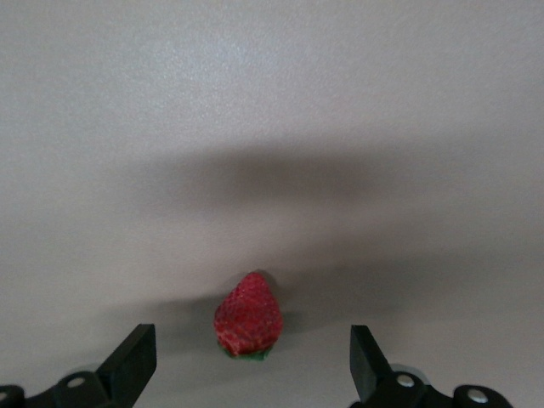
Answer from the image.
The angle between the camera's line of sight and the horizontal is 78°.
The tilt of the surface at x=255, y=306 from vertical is 41°.
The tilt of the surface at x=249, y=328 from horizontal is 27°.
